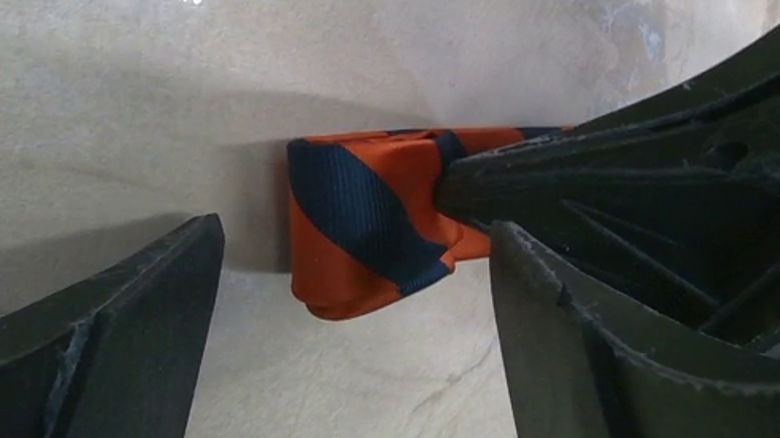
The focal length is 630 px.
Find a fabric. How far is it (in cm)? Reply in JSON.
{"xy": [371, 238], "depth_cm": 16.4}
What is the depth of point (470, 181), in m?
0.18
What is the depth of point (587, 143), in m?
0.17
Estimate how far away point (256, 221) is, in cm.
16.6
